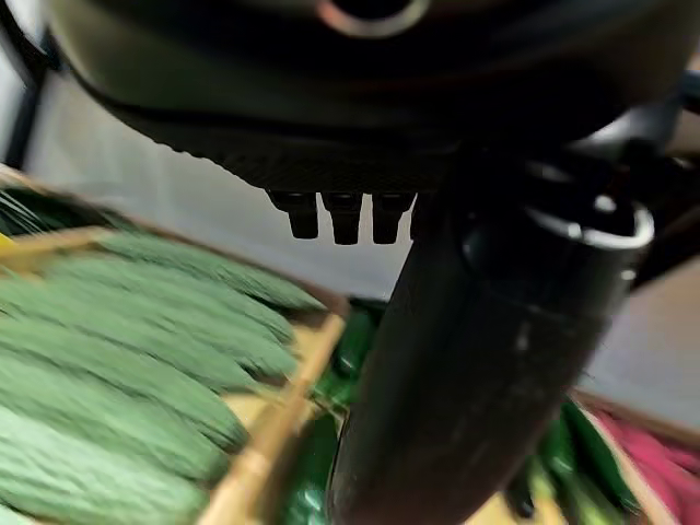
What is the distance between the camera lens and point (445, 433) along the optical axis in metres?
0.065

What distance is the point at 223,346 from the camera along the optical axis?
387mm

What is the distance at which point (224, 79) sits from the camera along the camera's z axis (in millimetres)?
46

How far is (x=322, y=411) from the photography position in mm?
341

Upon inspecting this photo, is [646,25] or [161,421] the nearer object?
[646,25]

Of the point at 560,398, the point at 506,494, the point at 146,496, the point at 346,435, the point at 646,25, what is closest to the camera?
the point at 646,25

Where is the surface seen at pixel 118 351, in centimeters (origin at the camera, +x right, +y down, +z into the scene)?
(-24.2, 7.4, 32.3)

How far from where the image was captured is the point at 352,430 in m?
0.086

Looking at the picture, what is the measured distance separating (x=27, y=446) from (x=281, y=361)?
0.220 metres

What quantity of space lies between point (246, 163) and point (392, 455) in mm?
70

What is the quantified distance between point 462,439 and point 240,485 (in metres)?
0.232

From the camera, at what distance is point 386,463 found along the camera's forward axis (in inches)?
2.99

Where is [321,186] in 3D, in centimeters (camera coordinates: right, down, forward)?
(-1.2, -2.2, 8.4)

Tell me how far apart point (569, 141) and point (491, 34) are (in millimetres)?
23

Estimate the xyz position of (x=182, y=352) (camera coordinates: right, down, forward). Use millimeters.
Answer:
(-197, 82, 353)

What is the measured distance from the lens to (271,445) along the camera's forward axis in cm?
27.6

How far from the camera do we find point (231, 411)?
308 mm

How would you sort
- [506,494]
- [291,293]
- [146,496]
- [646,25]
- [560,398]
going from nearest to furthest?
[646,25] < [560,398] < [146,496] < [506,494] < [291,293]

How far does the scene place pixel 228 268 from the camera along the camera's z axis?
19.91 inches

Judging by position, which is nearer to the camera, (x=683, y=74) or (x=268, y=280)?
(x=683, y=74)

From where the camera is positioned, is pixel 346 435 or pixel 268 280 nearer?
pixel 346 435

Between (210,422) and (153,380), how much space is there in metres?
0.071

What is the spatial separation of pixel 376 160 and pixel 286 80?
0.071 ft
